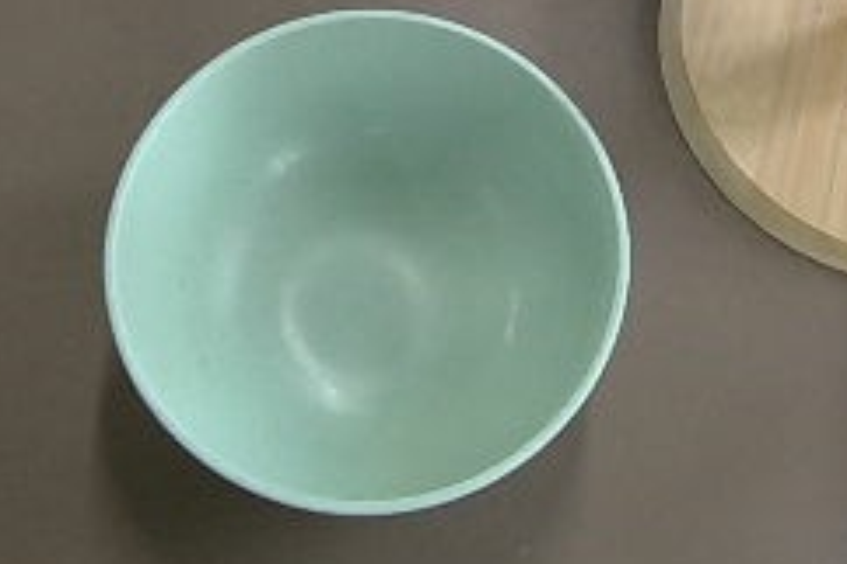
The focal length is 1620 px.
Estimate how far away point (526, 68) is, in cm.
43.5
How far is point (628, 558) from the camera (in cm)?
44.3
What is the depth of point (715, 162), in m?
0.483
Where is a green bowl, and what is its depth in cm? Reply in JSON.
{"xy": [369, 222], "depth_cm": 46.1}
